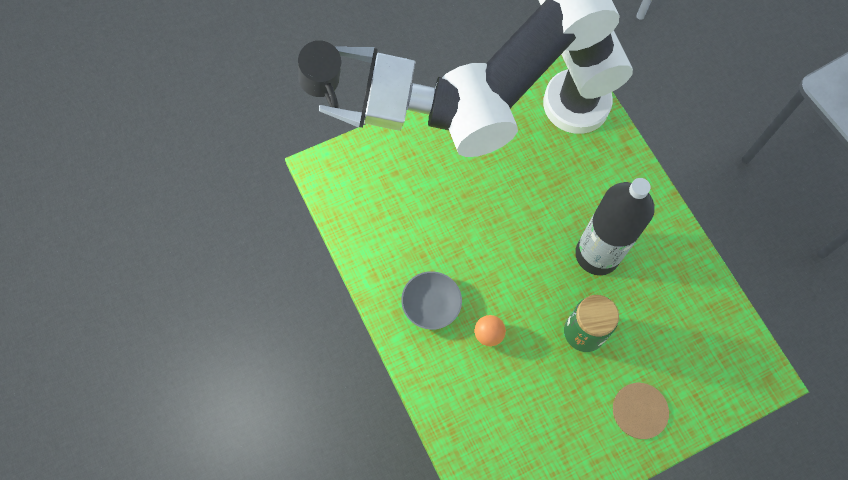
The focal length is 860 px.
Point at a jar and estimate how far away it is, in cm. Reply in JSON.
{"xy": [591, 323], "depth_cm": 148.5}
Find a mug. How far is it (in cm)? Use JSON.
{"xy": [320, 70], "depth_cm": 133.0}
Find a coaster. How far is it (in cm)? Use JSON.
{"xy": [640, 411], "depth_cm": 154.9}
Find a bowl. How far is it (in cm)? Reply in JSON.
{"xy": [431, 300], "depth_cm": 161.2}
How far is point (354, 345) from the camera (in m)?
2.54
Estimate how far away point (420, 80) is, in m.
2.87
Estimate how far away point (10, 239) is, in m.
2.62
